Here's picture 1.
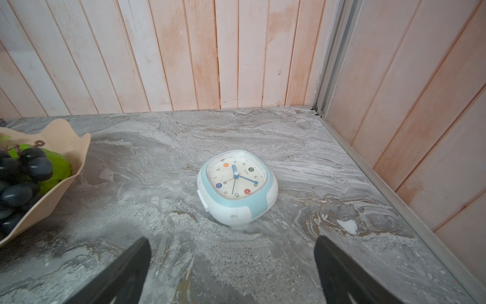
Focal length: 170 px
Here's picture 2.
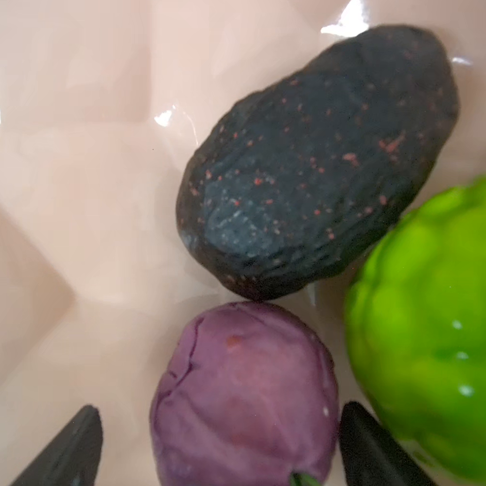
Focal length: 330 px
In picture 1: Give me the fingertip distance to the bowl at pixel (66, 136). approximately 327 mm
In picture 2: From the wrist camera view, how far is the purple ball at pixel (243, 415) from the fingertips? approximately 24 mm
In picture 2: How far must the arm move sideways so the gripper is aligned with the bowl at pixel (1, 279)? left by 68 mm
